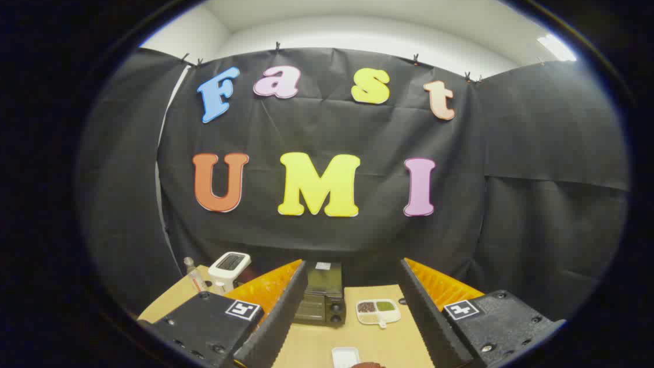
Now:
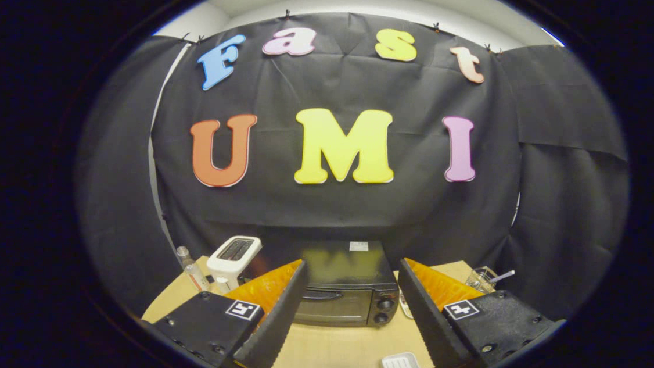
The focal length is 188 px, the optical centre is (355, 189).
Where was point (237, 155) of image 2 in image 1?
[232, 187]
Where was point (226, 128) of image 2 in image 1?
[224, 163]
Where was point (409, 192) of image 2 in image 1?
[371, 224]
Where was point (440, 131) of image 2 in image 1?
[402, 171]
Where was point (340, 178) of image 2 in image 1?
[314, 212]
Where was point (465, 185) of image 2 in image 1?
[426, 217]
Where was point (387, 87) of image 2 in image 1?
[359, 131]
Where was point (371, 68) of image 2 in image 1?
[345, 112]
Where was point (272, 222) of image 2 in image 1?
[260, 243]
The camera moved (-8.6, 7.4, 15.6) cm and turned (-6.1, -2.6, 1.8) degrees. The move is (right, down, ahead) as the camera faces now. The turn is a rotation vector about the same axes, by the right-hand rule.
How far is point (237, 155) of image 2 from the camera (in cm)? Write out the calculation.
Match in image 1: (232, 187)
Lens distortion: too large to triangulate
Estimated depth ~ 58.8 cm
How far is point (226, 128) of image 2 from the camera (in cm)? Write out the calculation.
Match in image 1: (224, 163)
Lens distortion: too large to triangulate
Estimated depth ~ 56.5 cm
